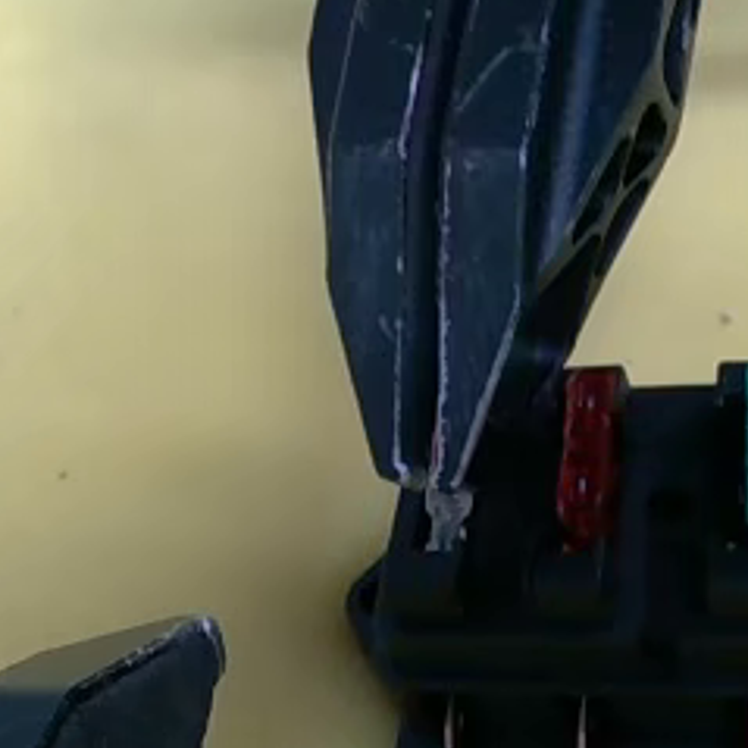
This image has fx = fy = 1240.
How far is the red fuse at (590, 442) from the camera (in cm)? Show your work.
Actual size ≈ 1.8 cm
Endpoints: (584, 550), (595, 372)
Size in the image = √((595 − 584)² + (550 − 372)²) = 178 px
Depth = focal length × actual size ÷ size in the image = 1240 × 1.8 ÷ 178 = 12.5 cm
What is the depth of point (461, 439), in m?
0.111
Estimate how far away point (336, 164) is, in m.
0.110
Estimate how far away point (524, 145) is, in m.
0.101
